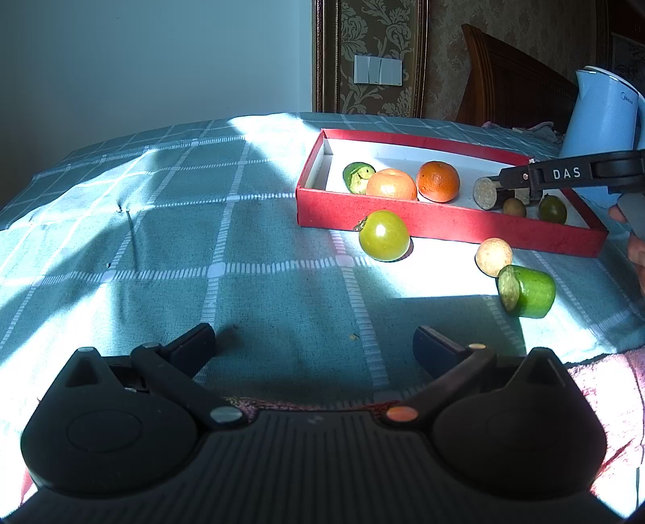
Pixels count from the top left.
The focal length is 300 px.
The real width of the yellow-green tomato at (383, 237) is roughly 1.3 inches.
The shallow red cardboard tray at (321, 208) has a depth from the camera of 8.8 inches.
Taking depth into account, the shallow red cardboard tray at (321, 208) and the yellow-green tomato at (383, 237) are 2.2 inches apart.
